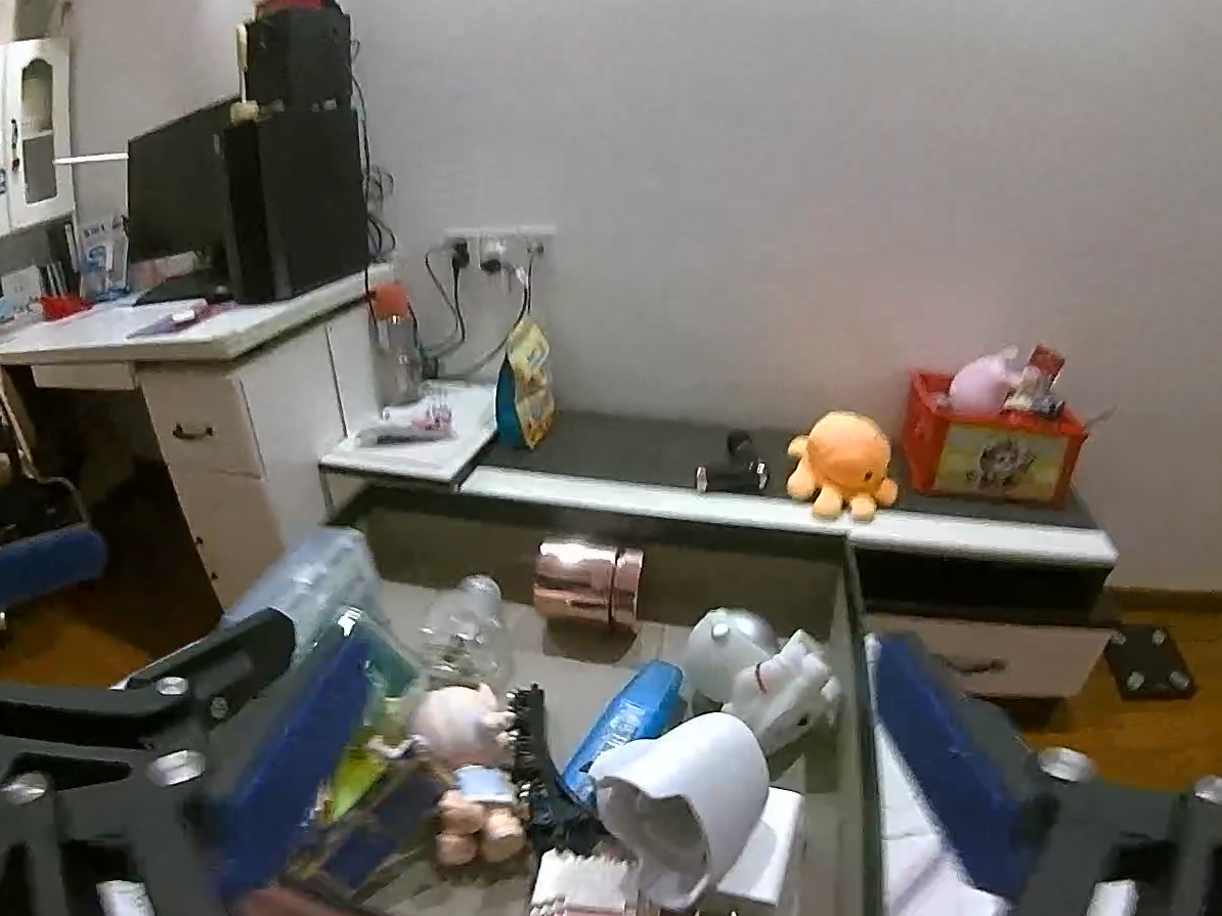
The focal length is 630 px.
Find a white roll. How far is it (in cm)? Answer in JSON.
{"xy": [691, 794], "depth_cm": 16.4}
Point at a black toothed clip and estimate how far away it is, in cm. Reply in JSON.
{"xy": [537, 764], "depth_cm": 22.1}
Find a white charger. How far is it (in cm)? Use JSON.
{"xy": [762, 871], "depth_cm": 17.9}
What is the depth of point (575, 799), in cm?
20.7
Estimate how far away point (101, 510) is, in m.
1.666
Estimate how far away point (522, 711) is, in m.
0.249
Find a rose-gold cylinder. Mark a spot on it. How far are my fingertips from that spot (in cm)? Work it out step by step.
Where the fingertips would meet: pixel (620, 635), depth ≈ 12.9 cm
Rose-gold cylinder: pixel (588, 584), depth ≈ 30.4 cm
Forward = object depth − fingertip depth = 30.4 − 12.9 = 17.5 cm
Right of the fingertips ≈ -1.4 cm
Down from the fingertips ≈ 2.3 cm
Distance = √(forward² + right² + down²) = √(17.5² + (-1.4)² + 2.3²) = 17.7 cm
